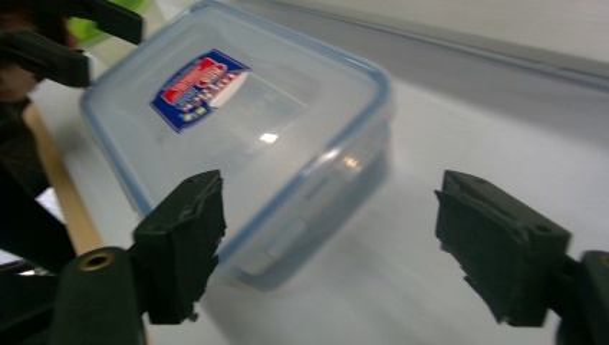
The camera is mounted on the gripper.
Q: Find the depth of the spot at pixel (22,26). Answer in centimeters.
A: 22.6
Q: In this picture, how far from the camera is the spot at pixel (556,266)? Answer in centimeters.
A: 6.4
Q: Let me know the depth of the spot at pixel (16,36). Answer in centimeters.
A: 18.3
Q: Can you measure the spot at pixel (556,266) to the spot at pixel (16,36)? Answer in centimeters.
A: 27.0
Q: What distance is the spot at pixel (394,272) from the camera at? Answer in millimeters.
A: 160
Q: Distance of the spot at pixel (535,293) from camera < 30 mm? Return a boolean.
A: False
